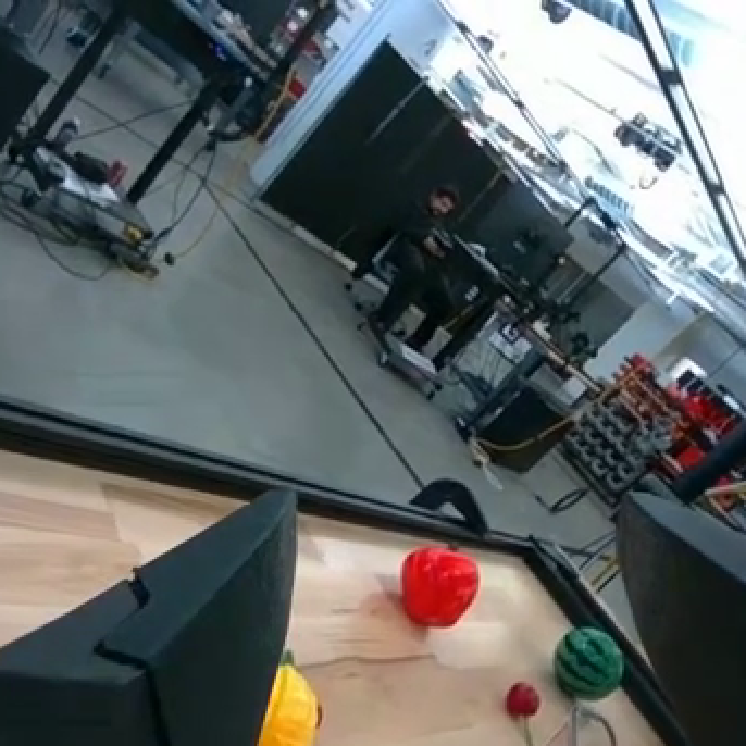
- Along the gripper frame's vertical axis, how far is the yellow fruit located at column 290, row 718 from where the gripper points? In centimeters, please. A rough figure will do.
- You'd move 16 centimeters down.
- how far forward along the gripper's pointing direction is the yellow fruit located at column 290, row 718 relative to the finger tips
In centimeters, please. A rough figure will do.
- Close to 13 centimeters.
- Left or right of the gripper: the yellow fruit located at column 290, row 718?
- Left, as far as I can tell.
